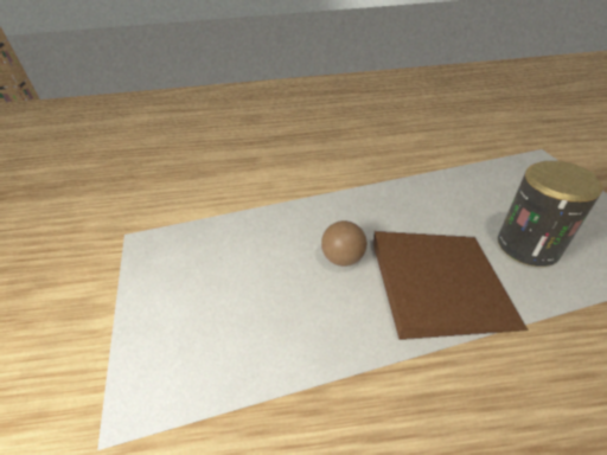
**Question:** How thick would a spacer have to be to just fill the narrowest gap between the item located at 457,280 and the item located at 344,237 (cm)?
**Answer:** 1.4

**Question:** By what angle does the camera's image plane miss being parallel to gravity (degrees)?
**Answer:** 43

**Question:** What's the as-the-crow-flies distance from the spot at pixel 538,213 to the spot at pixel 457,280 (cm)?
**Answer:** 11.3

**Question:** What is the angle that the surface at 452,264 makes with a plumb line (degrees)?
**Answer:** 80

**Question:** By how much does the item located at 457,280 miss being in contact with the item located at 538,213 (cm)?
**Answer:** 2.1

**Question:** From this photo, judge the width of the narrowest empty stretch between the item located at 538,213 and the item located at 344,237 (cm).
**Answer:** 17.2

